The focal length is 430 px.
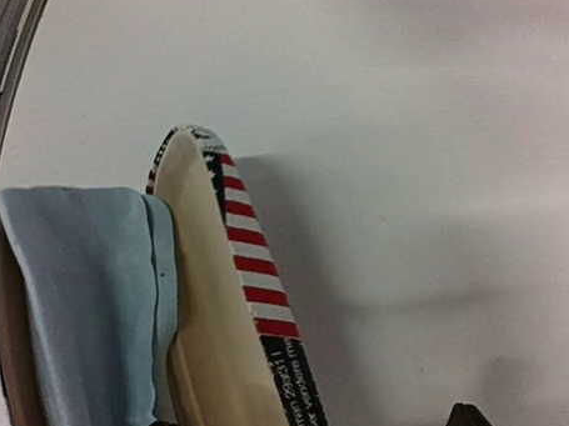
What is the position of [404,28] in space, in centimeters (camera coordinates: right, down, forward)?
(5.6, -8.9, 18.7)

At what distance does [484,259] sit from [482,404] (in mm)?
54

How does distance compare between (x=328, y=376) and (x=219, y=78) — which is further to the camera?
(x=219, y=78)

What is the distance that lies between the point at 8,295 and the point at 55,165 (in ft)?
0.285

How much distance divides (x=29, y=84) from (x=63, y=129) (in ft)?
0.156

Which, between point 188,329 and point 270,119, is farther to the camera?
point 270,119

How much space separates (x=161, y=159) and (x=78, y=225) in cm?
3.8

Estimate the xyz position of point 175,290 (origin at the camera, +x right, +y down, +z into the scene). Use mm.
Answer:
(-38, 27, 145)

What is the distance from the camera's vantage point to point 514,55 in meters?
0.177

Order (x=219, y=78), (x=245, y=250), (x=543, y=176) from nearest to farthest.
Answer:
1. (x=245, y=250)
2. (x=543, y=176)
3. (x=219, y=78)

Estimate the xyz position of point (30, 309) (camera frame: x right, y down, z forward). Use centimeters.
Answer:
(-7.9, 2.9, 11.5)

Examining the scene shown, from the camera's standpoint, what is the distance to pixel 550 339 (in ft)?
0.446

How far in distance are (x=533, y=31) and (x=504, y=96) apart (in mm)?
51

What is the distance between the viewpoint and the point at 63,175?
0.594 ft

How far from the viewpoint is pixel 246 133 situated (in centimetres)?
17.6

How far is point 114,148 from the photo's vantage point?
0.182 metres

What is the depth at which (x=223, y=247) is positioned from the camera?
0.110m

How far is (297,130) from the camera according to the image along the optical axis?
0.174 m

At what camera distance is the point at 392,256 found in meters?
0.153

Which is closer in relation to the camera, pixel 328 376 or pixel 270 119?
pixel 328 376

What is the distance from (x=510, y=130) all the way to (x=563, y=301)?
0.075 meters

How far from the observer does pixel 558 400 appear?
0.128 meters

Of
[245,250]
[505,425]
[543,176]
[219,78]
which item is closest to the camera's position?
[245,250]
